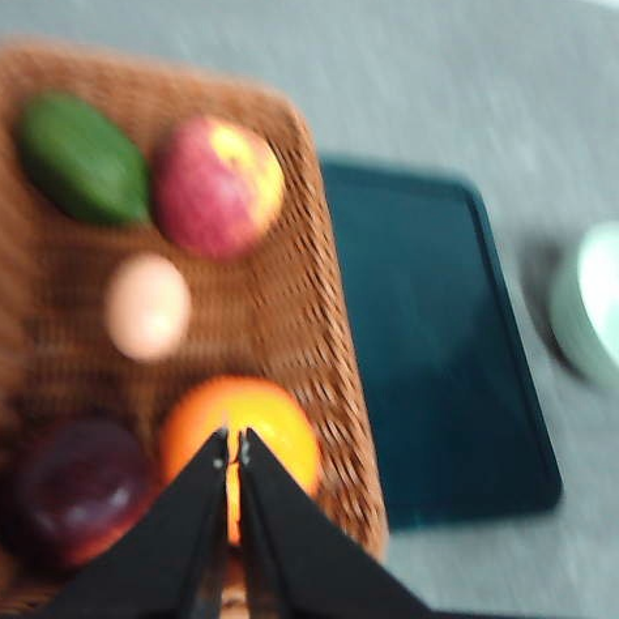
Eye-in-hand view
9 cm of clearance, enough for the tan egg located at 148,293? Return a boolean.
true
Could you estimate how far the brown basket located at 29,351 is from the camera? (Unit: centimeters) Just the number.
31.0
